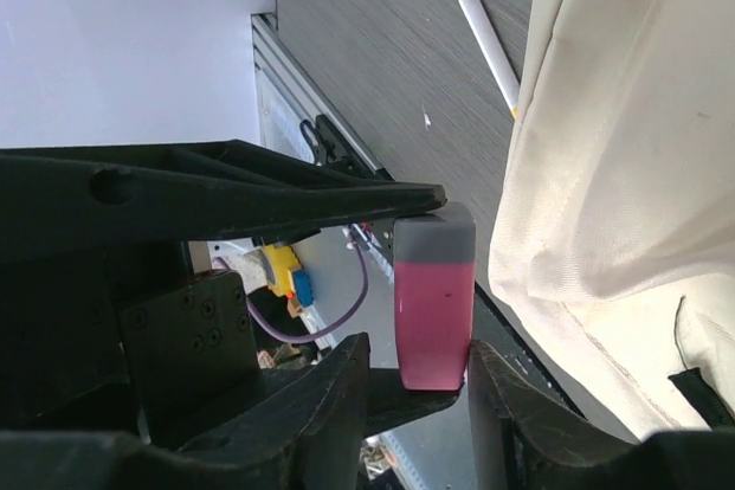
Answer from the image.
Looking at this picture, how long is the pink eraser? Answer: 4.9 cm
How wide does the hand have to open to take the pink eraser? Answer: 2.0 cm
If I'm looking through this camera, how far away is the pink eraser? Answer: 13.1 cm
